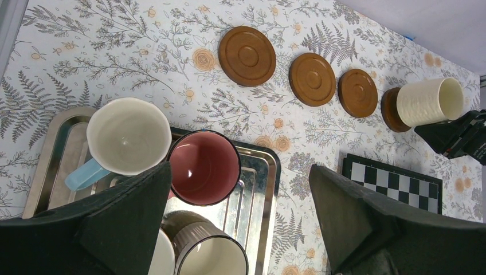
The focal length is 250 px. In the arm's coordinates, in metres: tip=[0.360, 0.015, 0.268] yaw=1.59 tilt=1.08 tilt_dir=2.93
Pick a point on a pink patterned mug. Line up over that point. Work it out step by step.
Pink patterned mug: pixel (204, 167)
Where the gripper would land: (177, 175)
Gap right in the image ~ 0.041 m
Gap up in the image ~ 0.013 m
Image right, in the arm's axes = (cos(yaw), sin(yaw)) = (cos(1.59), sin(1.59)) = (-0.019, 1.000)
Image up, in the arm's axes = (-sin(yaw), cos(yaw)) = (-1.000, -0.019)
Move = gap right * image right + gap up * image up = 0.041 * (-0.019, 1.000) + 0.013 * (-1.000, -0.019) = (-0.014, 0.041) m
Target = tip + move = (0.360, 0.015) + (-0.014, 0.041) = (0.346, 0.056) m
Distance to move = sqrt((-0.014)**2 + 0.041**2) = 0.043 m
Lined up before the move (within 0.02 m)? 0.043 >= 0.02, so no
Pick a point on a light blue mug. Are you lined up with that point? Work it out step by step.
Light blue mug: pixel (129, 134)
Where the gripper would land: (177, 175)
Gap right in the image ~ -0.072 m
Gap up in the image ~ 0.056 m
Image right, in the arm's axes = (cos(yaw), sin(yaw)) = (cos(1.59), sin(1.59)) = (-0.019, 1.000)
Image up, in the arm's axes = (-sin(yaw), cos(yaw)) = (-1.000, -0.019)
Move = gap right * image right + gap up * image up = -0.072 * (-0.019, 1.000) + 0.056 * (-1.000, -0.019) = (-0.055, -0.073) m
Target = tip + move = (0.360, 0.015) + (-0.055, -0.073) = (0.305, -0.058) m
Distance to move = sqrt((-0.055)**2 + (-0.073)**2) = 0.091 m
Lined up (within 0.02 m)? 0.091 >= 0.02, so no
